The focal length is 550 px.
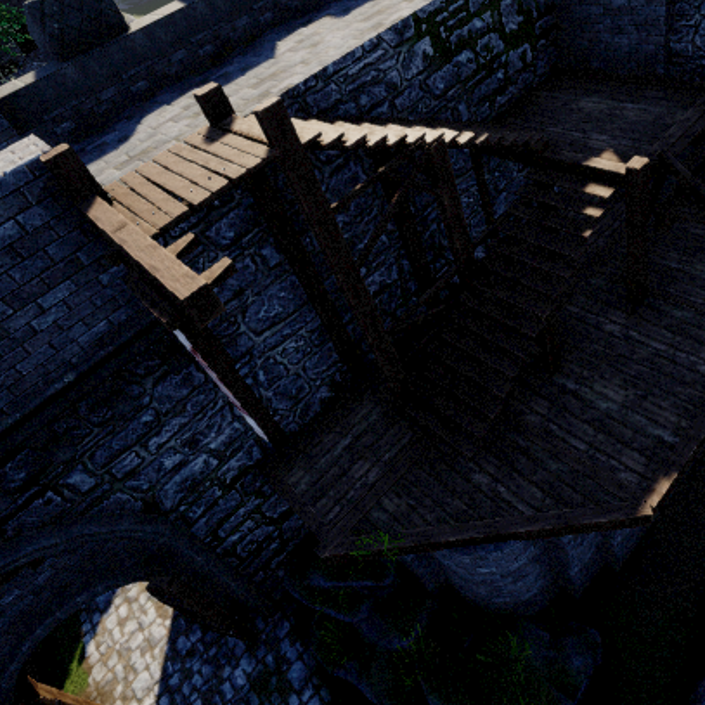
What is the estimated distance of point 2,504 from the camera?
865 cm

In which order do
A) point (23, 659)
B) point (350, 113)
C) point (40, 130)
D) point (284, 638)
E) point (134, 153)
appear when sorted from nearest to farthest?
point (134, 153)
point (350, 113)
point (40, 130)
point (23, 659)
point (284, 638)

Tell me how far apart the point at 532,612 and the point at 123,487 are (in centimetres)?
813

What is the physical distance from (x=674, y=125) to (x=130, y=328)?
9643 mm

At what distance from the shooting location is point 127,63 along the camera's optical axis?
10079mm

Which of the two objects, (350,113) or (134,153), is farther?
(350,113)

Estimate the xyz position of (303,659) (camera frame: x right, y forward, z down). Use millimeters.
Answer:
(-930, 12892, 6493)

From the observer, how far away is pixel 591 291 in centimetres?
1143

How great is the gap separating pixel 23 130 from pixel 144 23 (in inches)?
114

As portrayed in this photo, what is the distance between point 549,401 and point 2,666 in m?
11.0

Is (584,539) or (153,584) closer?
(584,539)

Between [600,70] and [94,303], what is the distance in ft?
36.1

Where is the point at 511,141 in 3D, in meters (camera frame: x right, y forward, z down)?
(2.87, 9.29, -3.79)

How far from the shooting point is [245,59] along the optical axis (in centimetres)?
1025

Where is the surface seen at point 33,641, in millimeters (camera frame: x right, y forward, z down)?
(-5587, 11192, 5058)

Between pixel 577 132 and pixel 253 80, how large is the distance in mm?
6111

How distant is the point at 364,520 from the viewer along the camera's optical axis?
397 inches

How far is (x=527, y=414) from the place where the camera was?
10157 mm

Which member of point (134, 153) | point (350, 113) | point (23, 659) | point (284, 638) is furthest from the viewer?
point (284, 638)

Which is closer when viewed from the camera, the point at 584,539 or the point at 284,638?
the point at 584,539

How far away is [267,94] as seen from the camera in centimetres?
863

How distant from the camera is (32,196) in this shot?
6.75m

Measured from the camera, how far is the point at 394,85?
9.47m
